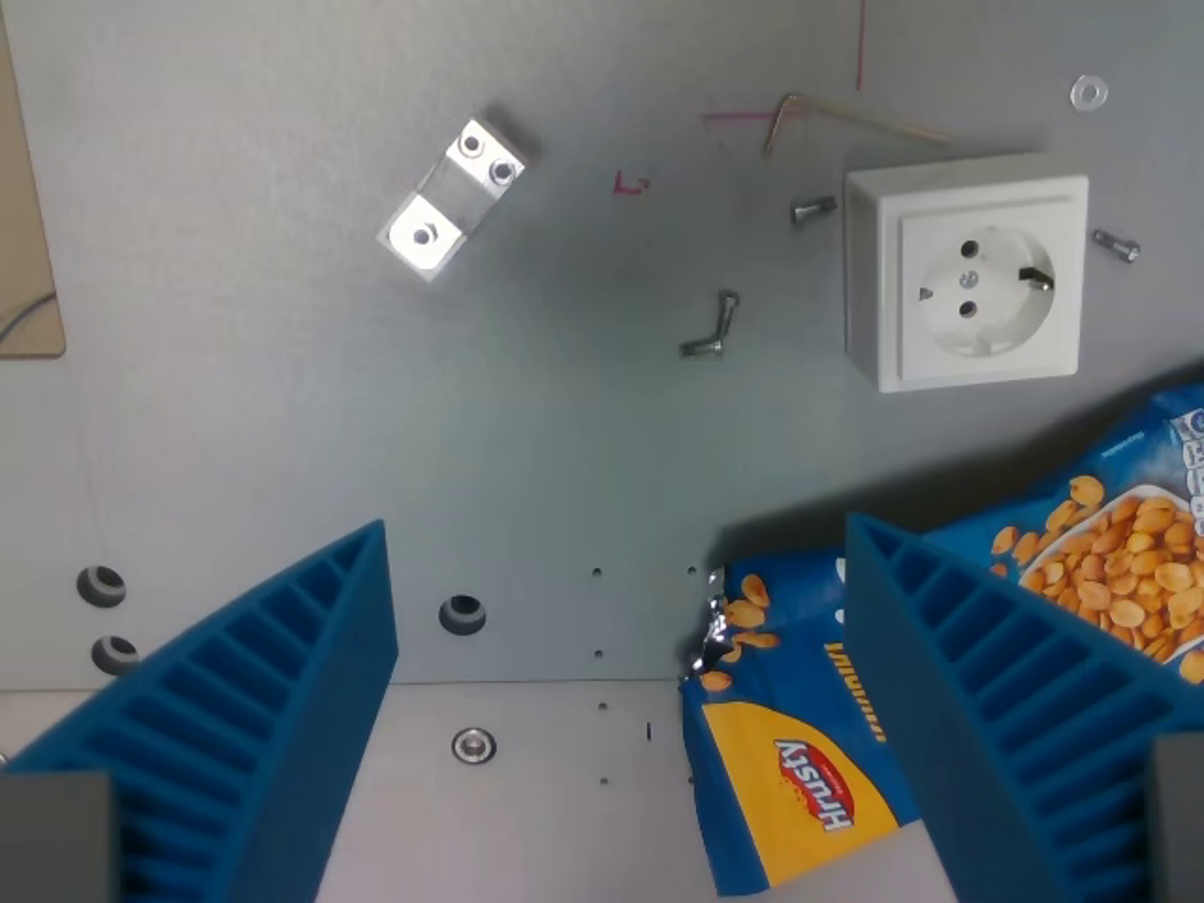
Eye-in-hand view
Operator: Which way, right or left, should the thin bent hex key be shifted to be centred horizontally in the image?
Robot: Left
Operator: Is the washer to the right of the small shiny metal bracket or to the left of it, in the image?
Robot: Right
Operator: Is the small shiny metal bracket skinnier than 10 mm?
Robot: No
